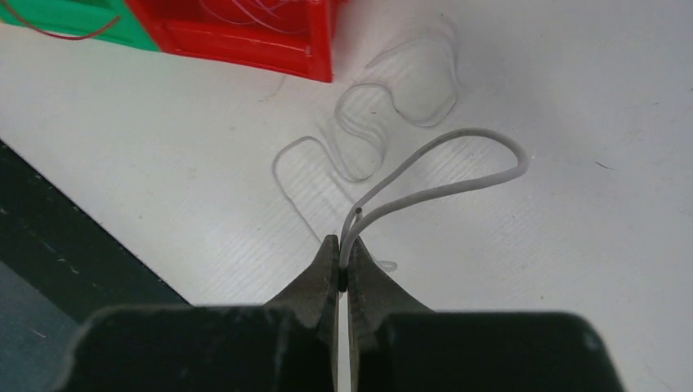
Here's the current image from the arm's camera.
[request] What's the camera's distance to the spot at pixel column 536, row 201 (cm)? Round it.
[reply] 26 cm
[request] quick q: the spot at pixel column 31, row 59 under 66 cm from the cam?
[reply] yes
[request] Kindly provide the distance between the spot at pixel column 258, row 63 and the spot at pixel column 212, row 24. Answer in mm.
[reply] 34 mm
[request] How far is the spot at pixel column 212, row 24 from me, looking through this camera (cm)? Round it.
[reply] 21 cm
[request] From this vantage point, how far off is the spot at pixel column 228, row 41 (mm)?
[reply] 214 mm
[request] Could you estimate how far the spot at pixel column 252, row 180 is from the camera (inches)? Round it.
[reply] 12 in
